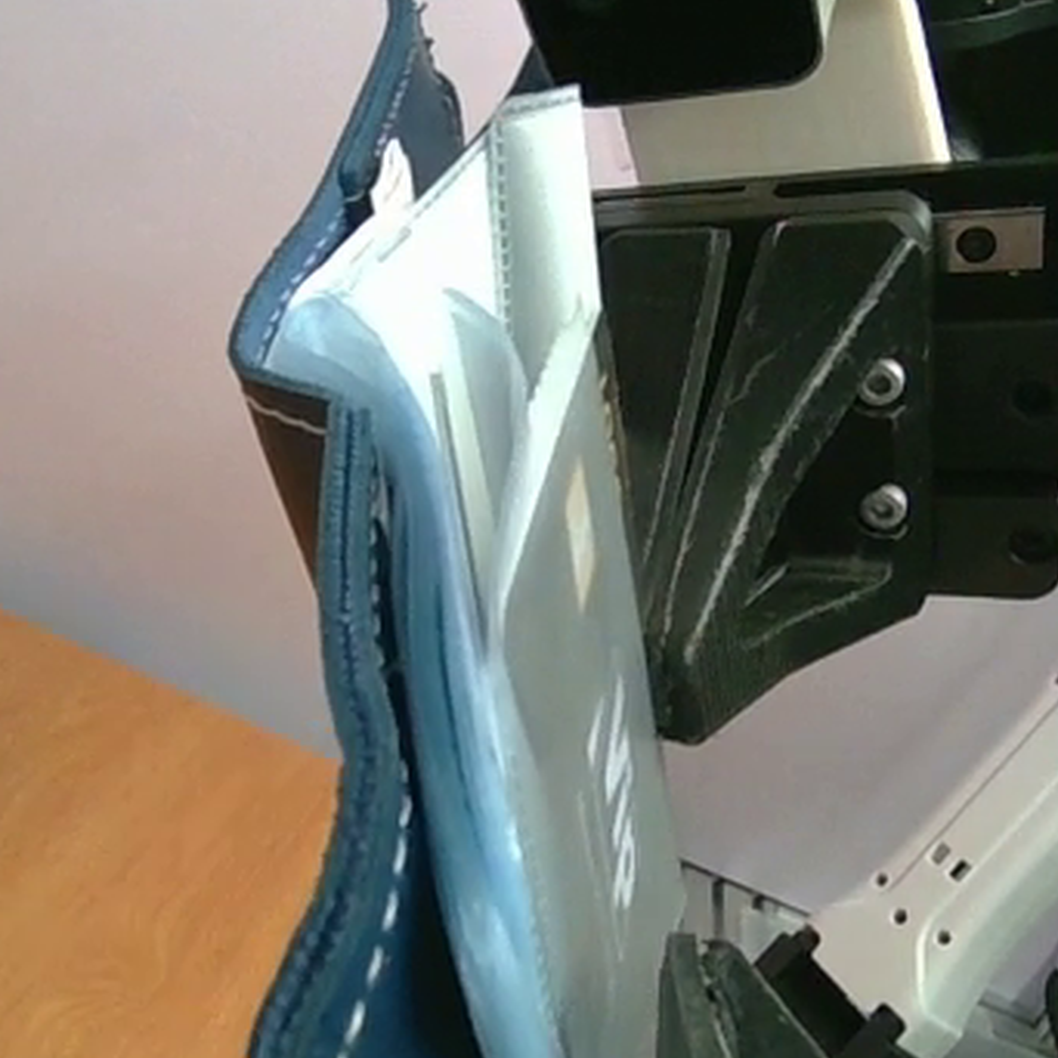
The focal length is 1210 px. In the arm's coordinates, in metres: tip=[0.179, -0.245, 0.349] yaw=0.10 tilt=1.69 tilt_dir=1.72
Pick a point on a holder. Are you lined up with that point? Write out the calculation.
Holder: pixel (378, 1019)
Where the gripper would land if lowered straight down: below the picture
Offset right in the picture ≈ -0.015 m
Offset up in the picture ≈ -0.026 m, after correcting for the viewing angle (in raw pixels, the point is above the landing spot)
Picture right, in the arm's axes = (cos(yaw), sin(yaw)) = (cos(0.10), sin(0.10)) = (0.995, 0.100)
Picture up, in the arm's axes = (-sin(yaw), cos(yaw)) = (-0.100, 0.995)
Move = offset right × picture right + offset up × picture up = -0.015 × (0.995, 0.100) + (-0.026) × (-0.100, 0.995) = (-0.012, -0.027) m
Goal = tip + move = (0.179, -0.245) + (-0.012, -0.027) = (0.167, -0.272) m
Length of the move = √((-0.012)² + (-0.027)²) = 0.030 m
Lined up (within 0.02 m)? 0.030 ≥ 0.02, so no
